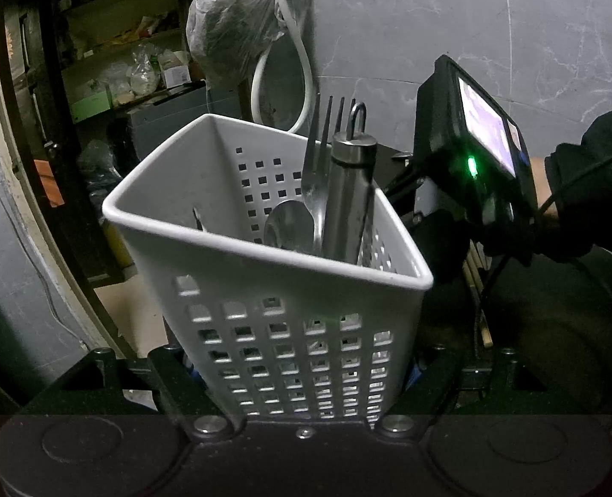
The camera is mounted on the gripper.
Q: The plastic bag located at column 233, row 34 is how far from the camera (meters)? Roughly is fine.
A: 0.57
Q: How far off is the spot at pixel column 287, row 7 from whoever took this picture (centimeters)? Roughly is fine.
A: 59
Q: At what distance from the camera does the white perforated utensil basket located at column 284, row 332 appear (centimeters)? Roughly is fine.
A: 10
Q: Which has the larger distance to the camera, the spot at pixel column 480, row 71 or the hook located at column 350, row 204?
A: spot at pixel column 480, row 71
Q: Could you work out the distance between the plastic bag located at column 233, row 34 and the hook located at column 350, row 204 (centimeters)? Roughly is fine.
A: 65
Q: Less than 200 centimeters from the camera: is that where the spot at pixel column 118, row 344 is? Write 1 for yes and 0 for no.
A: 1
